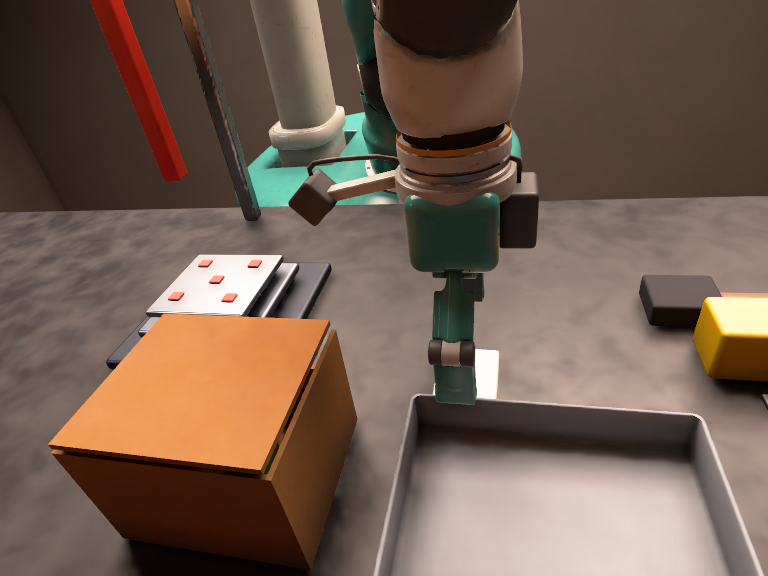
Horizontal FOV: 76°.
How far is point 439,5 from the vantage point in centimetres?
20.6

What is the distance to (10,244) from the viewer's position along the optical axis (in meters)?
0.716

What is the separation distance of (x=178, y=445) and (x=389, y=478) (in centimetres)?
14.2

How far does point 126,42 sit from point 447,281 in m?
0.284

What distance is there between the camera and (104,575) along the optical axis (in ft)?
0.979

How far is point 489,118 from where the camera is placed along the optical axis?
0.800 ft

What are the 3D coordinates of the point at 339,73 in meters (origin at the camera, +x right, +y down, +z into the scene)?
(-0.178, -0.860, 1.961)

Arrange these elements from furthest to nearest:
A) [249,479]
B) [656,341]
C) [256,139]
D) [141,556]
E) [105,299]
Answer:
[256,139] → [105,299] → [656,341] → [141,556] → [249,479]

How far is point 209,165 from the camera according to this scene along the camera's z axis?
92.14 inches

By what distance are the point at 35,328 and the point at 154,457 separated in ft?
1.275

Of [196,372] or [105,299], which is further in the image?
[105,299]

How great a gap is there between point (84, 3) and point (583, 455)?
2514 millimetres

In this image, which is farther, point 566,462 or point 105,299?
point 105,299

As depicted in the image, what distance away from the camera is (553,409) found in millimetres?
317

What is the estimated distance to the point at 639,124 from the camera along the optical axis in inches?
72.60

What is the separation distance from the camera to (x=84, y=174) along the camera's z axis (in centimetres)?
252.8

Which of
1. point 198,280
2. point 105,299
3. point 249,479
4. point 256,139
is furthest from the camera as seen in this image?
point 256,139

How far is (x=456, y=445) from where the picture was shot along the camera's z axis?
1.105 ft

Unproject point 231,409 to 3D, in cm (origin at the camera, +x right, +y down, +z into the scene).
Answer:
(-8.2, 6.5, 26.3)

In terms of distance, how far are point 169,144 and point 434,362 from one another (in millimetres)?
278

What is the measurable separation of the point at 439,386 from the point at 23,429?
355mm

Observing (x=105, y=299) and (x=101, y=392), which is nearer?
(x=101, y=392)

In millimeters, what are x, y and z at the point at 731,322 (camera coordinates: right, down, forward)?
(243, 24, 342)
